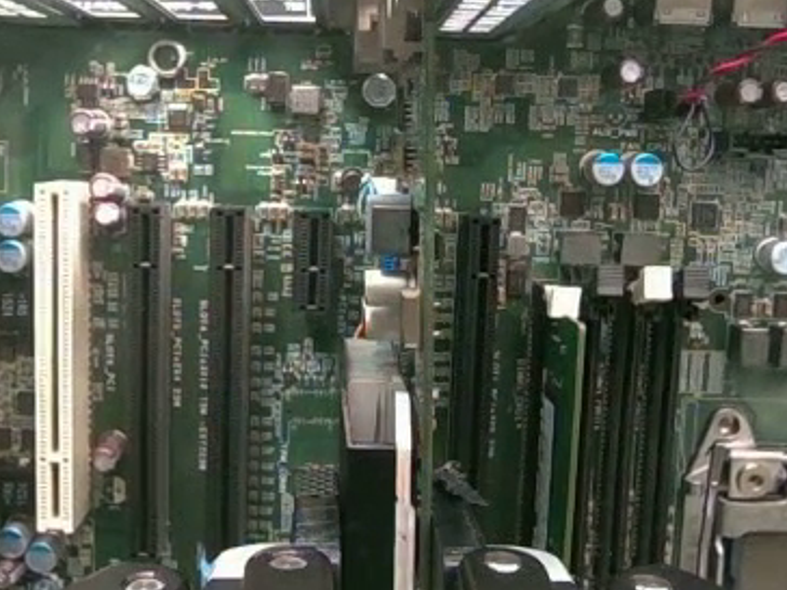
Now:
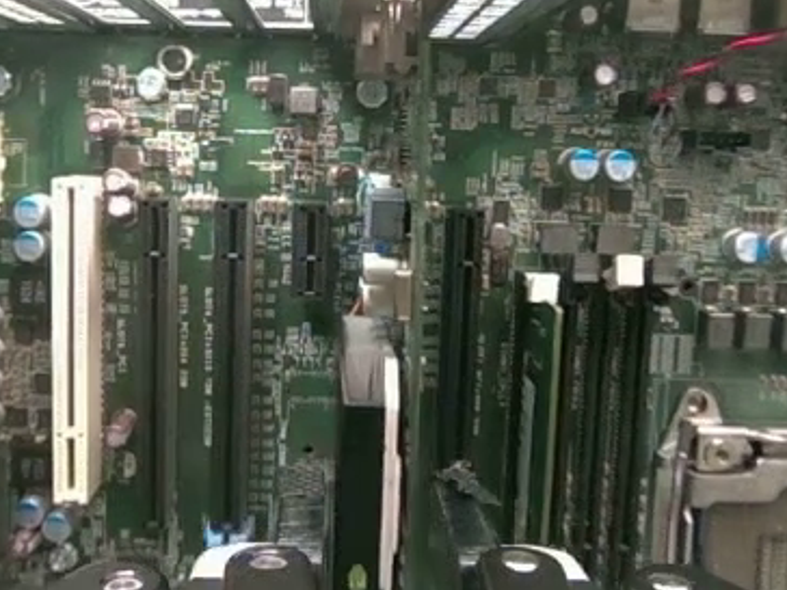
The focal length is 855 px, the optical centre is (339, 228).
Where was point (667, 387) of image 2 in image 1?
[696, 408]
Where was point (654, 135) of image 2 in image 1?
[683, 136]
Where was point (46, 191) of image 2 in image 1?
[28, 197]
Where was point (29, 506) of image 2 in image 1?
[11, 535]
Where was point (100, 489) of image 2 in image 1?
[88, 516]
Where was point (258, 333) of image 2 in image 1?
[257, 350]
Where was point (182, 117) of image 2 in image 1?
[175, 118]
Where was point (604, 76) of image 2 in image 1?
[629, 73]
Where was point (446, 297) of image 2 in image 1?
[459, 310]
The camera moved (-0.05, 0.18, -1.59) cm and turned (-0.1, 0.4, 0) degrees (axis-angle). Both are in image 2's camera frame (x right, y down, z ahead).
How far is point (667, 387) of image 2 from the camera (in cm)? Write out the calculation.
Same point in image 1: (696, 408)
Lens distortion: small
Without the rotation = (696, 408) rotated by (0.1, -0.4, 0) degrees = (689, 406)
Parallax in x = 689 - 667 = 22 px
Pixels from centre = 689 - 339 = 350 px
Depth = (focal length * move right - pixels from centre * move ahead) / parallax = (855 * (-0.05) - 350 * (-1.59)) / 22 = (-42.75 - (-556.5)) / 22 = 513.75 / 22 = 23.4 cm
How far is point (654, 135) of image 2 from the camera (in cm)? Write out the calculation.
Same point in image 1: (683, 136)
Lens distortion: small
Without the rotation = (683, 136) rotated by (0.1, -0.4, 0) degrees = (676, 135)
Parallax in x = 676 - 654 = 22 px
Pixels from centre = 676 - 339 = 337 px
Depth = (focal length * move right - pixels from centre * move ahead) / parallax = (855 * (-0.05) - 337 * (-1.59)) / 22 = (-42.75 - (-535.83)) / 22 = 493.08 / 22 = 22.4 cm
